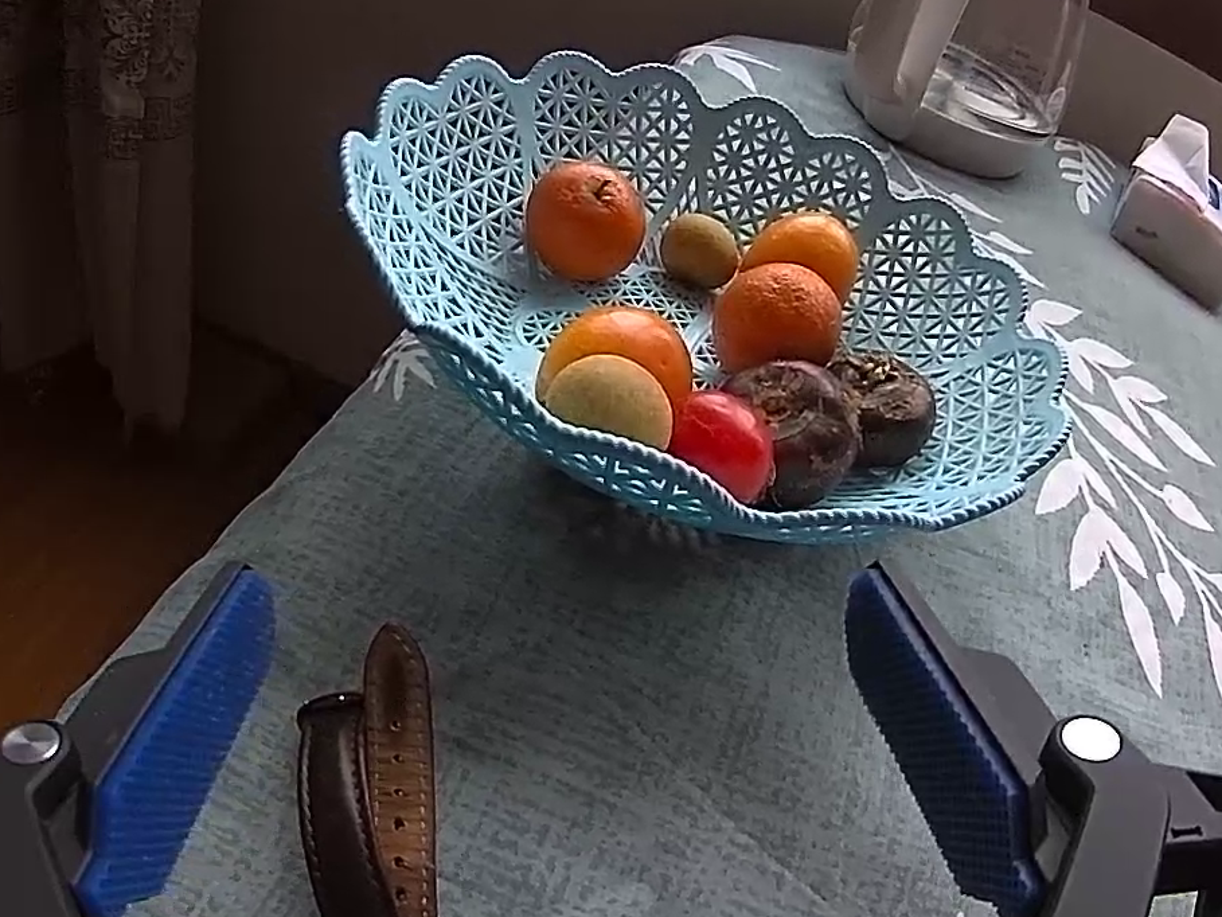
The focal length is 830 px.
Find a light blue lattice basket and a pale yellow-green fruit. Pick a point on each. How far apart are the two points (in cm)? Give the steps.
Light blue lattice basket: pixel (438, 184), depth ≈ 25.6 cm
Pale yellow-green fruit: pixel (602, 390), depth ≈ 17.4 cm
Difference across the image ≈ 7.7 cm
Depth difference = 25.6 - 17.4 = 8.2 cm
Straight-line distance = √(difference across the image² + depth difference²) = √(7.7² + 8.2²) = 11.2 cm
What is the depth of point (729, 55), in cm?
51.3
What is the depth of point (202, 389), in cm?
115.9
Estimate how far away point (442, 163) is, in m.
0.259
